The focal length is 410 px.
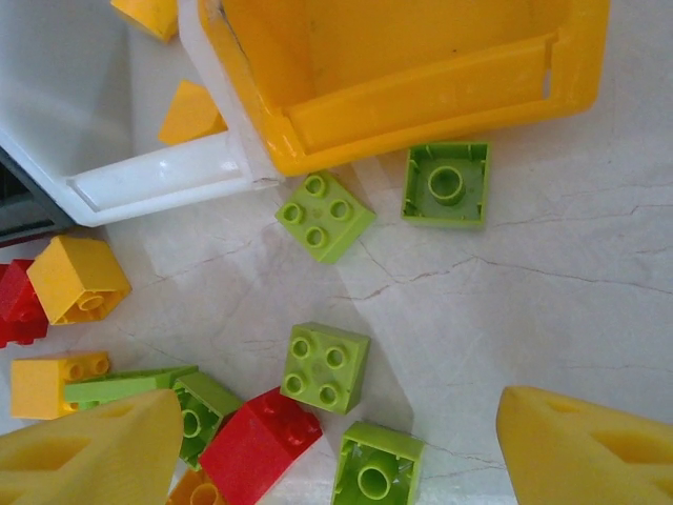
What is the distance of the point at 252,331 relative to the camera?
8.39 inches

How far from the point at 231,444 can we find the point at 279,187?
0.123 metres

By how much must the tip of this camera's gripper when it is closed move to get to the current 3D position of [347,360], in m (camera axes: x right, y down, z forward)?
(0.005, 0.009, 0.080)

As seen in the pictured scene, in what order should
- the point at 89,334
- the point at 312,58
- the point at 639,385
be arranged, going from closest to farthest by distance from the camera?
the point at 639,385, the point at 312,58, the point at 89,334

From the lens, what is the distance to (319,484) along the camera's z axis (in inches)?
7.65

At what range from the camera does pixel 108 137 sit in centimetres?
23.2

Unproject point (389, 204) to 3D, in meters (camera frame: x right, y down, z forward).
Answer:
(0.027, -0.023, 0.191)

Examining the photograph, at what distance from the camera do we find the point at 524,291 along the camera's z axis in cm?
16.8

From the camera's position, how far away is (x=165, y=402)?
0.282 ft

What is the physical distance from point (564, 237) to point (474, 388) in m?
0.072

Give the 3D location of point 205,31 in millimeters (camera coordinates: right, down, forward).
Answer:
(-43, -75, 139)

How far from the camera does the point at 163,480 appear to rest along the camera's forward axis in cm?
8.5

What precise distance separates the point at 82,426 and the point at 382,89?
0.436ft

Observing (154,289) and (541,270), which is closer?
(541,270)

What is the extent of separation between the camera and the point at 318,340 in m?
0.179

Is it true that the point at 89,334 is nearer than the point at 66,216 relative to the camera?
No

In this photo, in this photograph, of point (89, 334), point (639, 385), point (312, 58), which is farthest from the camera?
point (89, 334)

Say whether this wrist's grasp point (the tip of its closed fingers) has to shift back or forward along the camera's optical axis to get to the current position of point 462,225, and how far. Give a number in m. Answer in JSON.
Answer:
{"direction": "forward", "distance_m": 0.069}

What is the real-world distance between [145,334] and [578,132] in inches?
9.46

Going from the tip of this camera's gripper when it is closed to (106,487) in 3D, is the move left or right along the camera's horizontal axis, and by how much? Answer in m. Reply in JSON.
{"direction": "left", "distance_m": 0.037}

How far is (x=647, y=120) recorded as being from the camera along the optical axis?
0.156m

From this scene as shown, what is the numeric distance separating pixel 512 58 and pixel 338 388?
0.138 meters

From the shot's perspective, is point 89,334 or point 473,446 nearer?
point 473,446

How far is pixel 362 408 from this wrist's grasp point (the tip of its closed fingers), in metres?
0.104

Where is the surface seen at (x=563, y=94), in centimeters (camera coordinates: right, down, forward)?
(7.7, -5.3, 13.5)

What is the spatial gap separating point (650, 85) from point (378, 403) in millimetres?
169

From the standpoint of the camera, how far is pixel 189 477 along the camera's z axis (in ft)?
0.660
